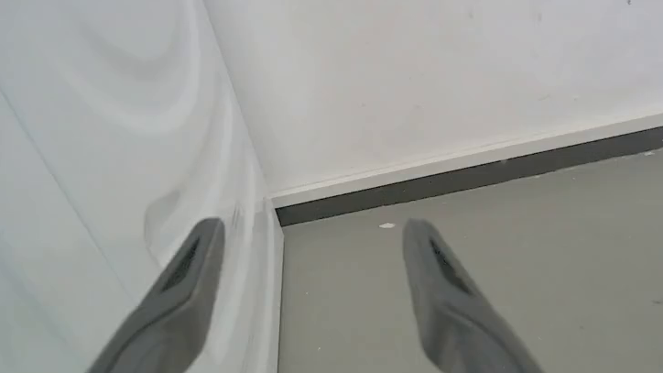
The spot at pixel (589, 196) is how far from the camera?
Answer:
I'd say 70.6 centimeters.
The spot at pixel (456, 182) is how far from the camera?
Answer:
I'd say 77.1 centimeters.
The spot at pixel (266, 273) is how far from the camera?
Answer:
I'd say 59.8 centimeters.
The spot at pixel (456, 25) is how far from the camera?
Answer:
I'd say 64.9 centimeters.
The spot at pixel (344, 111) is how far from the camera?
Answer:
I'd say 70.1 centimeters.
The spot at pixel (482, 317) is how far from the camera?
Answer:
I'd say 8.3 centimeters.
